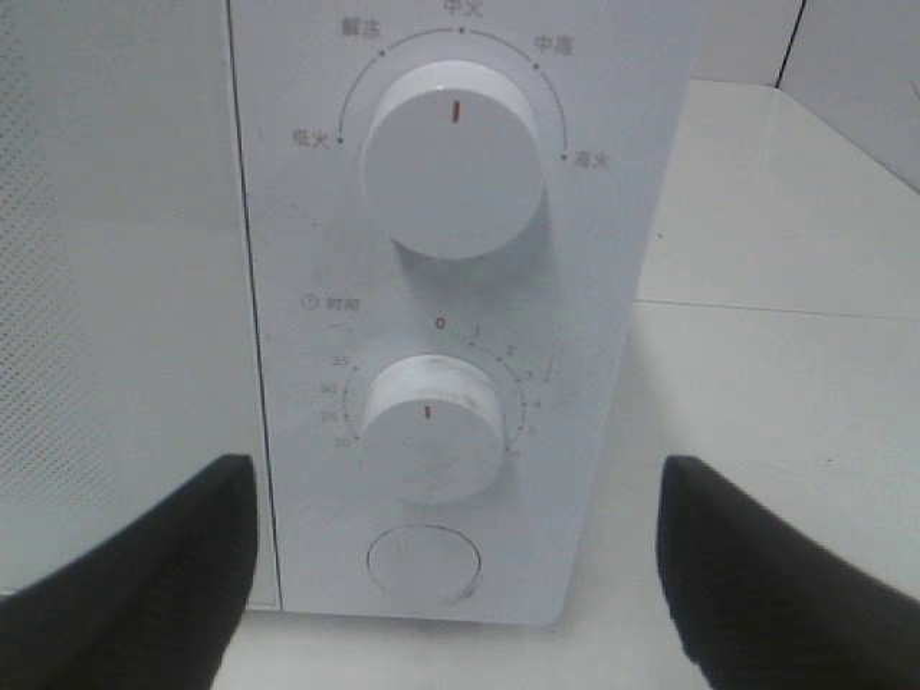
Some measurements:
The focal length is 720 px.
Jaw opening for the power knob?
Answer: Around 1.4 inches
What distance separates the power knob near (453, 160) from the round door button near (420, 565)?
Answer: Around 5.6 inches
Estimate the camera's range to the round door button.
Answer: Around 9.0 inches
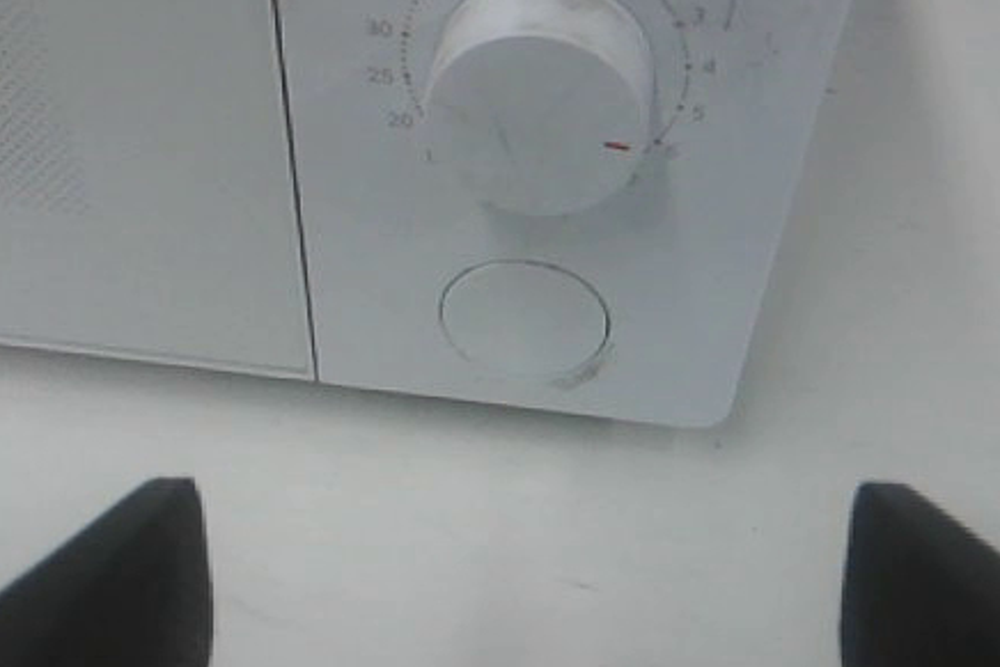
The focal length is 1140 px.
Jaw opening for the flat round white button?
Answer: Around 1.4 inches
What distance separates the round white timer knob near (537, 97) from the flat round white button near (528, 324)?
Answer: Around 2.8 inches
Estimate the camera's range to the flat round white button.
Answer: Around 9.5 inches
